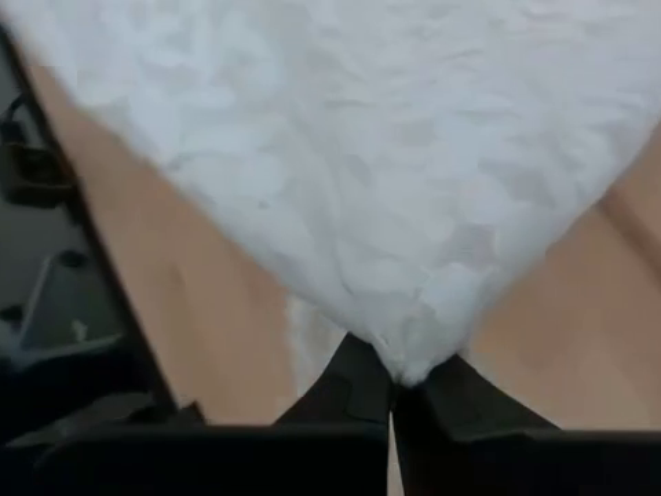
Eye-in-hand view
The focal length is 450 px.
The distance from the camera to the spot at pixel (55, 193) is 38.1 cm.
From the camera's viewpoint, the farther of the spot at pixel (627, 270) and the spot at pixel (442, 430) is the spot at pixel (627, 270).
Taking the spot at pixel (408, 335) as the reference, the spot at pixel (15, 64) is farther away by 34.5 cm.
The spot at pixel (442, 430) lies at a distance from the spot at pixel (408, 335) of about 2.8 cm.
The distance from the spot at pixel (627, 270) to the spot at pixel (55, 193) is 42.1 cm.
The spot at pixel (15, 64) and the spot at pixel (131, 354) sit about 30.2 cm from each other.
